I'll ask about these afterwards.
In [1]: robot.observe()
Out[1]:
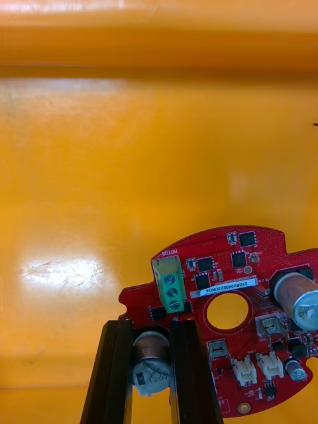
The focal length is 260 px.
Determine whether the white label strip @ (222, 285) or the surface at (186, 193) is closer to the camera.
the white label strip @ (222, 285)
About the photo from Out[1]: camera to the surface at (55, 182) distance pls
16.2cm
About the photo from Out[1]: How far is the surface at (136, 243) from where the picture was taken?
18.2cm
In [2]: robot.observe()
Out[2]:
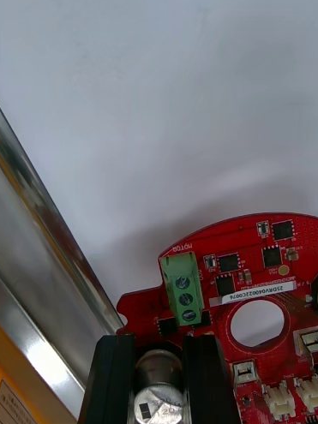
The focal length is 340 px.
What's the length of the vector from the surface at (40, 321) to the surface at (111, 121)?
9.0cm
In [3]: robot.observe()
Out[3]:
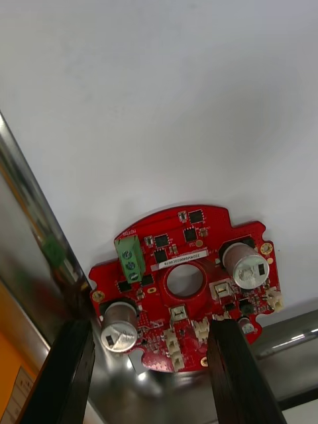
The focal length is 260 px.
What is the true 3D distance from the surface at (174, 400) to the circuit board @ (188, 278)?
7.6cm
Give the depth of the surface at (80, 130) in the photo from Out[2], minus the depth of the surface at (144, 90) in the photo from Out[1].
-2.7cm
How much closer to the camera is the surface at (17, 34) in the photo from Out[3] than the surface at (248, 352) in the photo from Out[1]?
2.6cm
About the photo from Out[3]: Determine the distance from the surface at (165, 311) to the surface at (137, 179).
6.7cm
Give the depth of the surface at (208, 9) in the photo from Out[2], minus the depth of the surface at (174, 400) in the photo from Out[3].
-4.0cm
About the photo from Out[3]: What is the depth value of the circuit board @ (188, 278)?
12.9cm
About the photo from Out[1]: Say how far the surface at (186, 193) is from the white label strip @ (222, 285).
7.2cm
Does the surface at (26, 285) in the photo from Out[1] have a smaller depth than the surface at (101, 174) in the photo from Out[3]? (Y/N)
N
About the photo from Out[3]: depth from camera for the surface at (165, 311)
12.9cm
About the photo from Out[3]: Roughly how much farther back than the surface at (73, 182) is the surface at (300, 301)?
3.9cm
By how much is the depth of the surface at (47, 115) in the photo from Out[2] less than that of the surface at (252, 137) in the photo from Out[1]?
4.2cm
